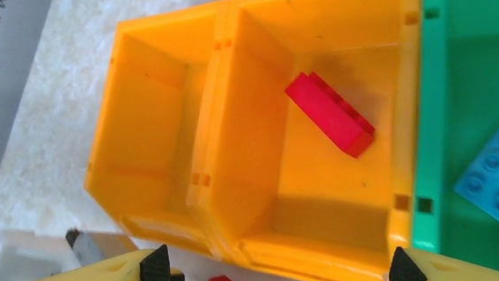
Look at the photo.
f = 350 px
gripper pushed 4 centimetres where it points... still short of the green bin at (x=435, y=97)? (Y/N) Y.
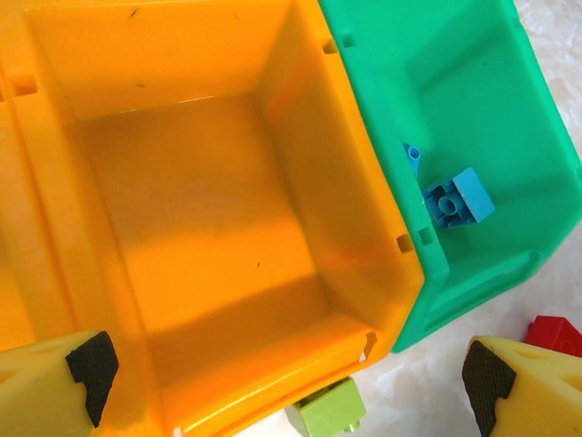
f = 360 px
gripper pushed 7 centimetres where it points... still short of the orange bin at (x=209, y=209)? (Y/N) Y.
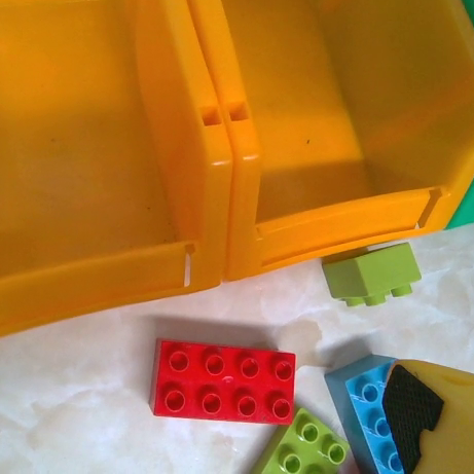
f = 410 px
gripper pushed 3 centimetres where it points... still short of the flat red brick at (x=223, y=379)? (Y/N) Y.
